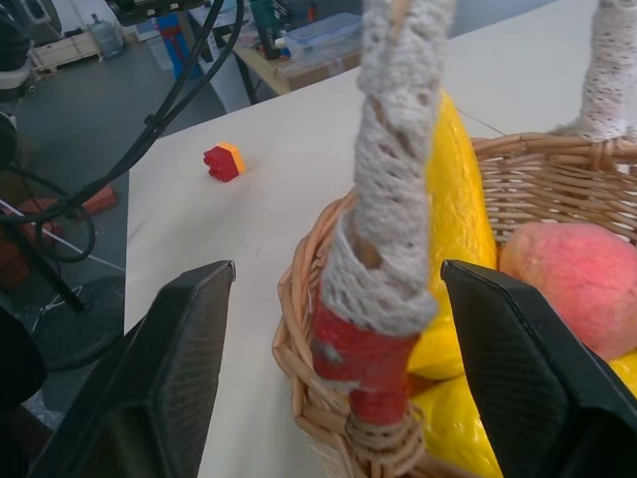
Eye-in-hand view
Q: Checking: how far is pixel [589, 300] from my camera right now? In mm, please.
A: I'd estimate 147 millimeters.
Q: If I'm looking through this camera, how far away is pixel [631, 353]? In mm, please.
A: Approximately 162 millimeters.
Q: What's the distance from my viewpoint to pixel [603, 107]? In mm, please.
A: 187 millimeters from the camera.
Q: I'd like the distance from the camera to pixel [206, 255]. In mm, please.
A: I'd estimate 360 millimeters.
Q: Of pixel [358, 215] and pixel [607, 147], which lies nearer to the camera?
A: pixel [358, 215]
